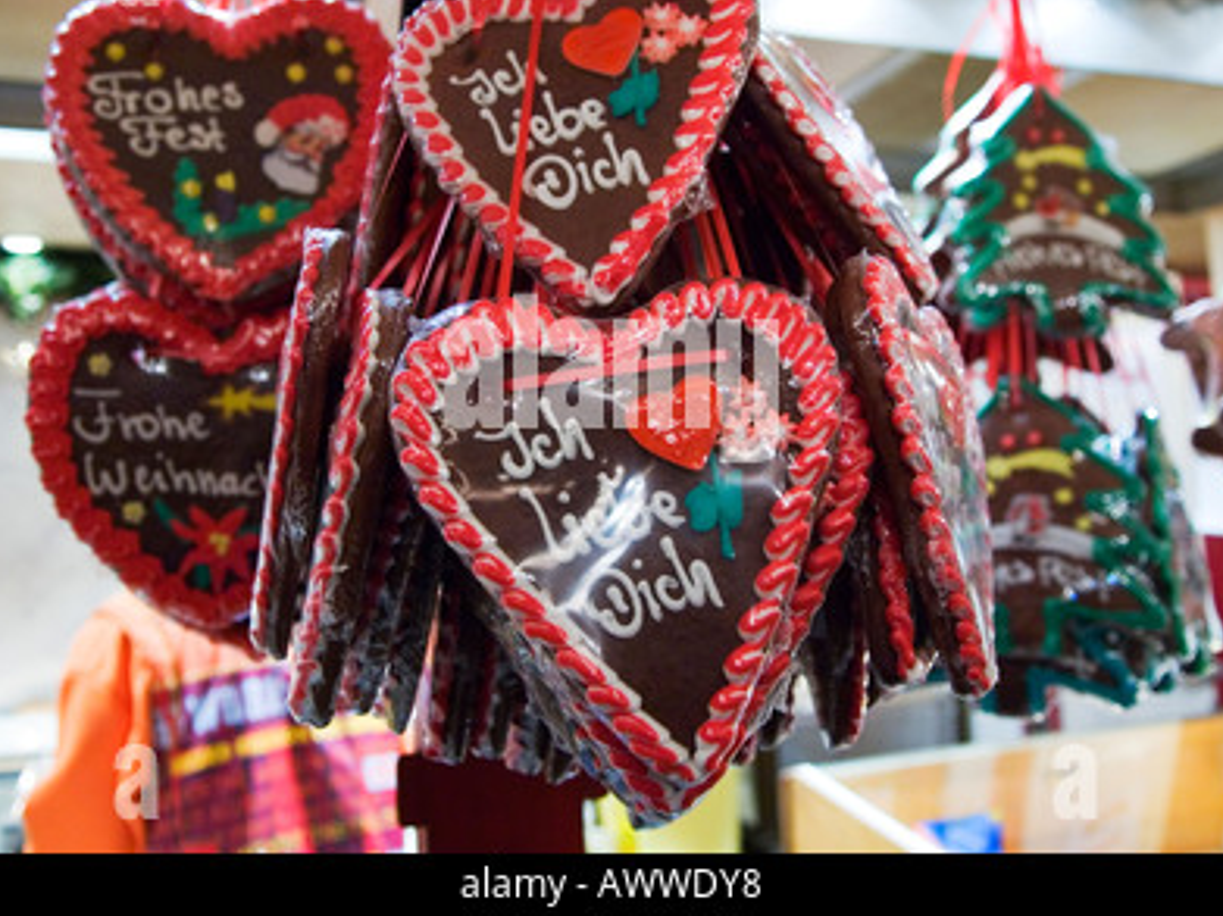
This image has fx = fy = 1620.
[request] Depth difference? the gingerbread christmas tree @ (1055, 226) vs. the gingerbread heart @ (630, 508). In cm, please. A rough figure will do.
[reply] 43 cm
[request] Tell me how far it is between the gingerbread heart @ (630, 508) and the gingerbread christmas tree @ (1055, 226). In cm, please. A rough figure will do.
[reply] 52 cm
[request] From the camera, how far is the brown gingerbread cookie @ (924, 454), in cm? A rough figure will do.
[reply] 51 cm
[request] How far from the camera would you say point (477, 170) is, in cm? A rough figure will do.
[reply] 53 cm
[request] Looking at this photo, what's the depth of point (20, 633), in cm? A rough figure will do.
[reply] 128 cm
